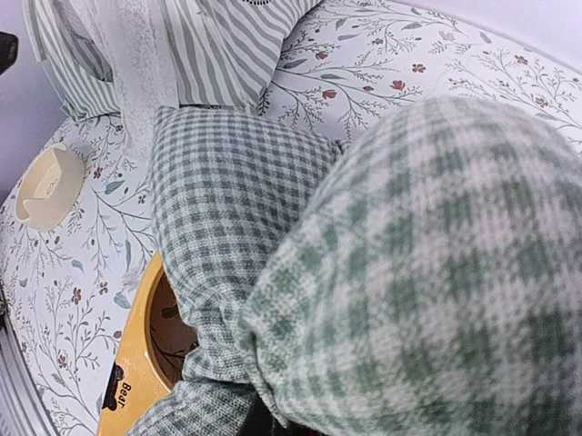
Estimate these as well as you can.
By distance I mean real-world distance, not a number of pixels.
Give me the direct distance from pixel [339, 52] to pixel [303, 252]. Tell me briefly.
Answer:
Straight-line distance, pixel [339, 52] to pixel [303, 252]: 34.4 centimeters.
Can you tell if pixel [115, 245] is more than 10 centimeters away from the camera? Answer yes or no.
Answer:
yes
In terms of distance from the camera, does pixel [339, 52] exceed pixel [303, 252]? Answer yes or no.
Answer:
yes
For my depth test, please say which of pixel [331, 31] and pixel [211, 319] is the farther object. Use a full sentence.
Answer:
For pixel [331, 31] versus pixel [211, 319], the deeper object is pixel [331, 31].
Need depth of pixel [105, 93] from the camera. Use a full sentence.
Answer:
Relative to the camera, pixel [105, 93] sits at a depth of 35.1 centimeters.
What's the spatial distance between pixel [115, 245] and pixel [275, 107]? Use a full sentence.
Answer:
The distance of pixel [115, 245] from pixel [275, 107] is about 22.6 centimeters.
